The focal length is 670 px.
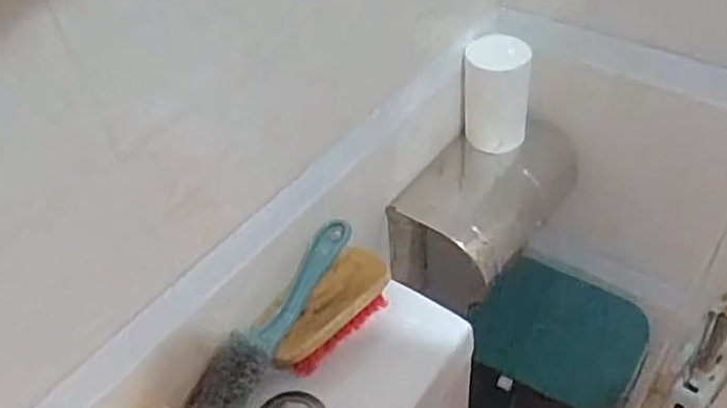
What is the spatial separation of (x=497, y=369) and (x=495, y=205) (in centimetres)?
23.9

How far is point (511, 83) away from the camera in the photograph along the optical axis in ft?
2.184

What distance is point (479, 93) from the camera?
0.672 meters

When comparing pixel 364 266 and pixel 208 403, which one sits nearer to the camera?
pixel 208 403

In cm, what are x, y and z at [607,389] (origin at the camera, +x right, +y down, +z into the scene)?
(30.4, 23.1, 82.0)

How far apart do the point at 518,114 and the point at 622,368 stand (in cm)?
36.4

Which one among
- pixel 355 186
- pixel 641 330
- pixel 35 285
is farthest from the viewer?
pixel 641 330

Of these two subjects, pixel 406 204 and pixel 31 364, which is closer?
pixel 31 364

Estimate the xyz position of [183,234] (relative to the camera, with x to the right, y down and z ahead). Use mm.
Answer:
(-129, 22, 487)

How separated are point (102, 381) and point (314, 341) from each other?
0.161 m

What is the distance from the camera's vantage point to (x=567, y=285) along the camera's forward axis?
86.0cm

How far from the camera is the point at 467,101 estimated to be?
67.7 centimetres

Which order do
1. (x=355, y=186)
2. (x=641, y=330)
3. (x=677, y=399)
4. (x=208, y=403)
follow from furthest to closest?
(x=677, y=399) → (x=641, y=330) → (x=355, y=186) → (x=208, y=403)

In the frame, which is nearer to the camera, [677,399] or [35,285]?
[35,285]

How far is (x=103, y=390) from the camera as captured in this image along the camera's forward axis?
1.555ft

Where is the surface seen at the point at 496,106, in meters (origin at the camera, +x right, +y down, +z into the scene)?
(0.136, -0.100, 0.684)

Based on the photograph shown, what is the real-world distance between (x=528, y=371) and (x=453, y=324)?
10.62 inches

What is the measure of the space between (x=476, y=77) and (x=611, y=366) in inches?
16.53

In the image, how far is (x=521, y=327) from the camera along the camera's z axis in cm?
83.9

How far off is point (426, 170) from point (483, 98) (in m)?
0.094

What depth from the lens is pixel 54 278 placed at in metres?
0.454

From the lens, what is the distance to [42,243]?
44.8cm

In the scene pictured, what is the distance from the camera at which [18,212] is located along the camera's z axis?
0.437 meters
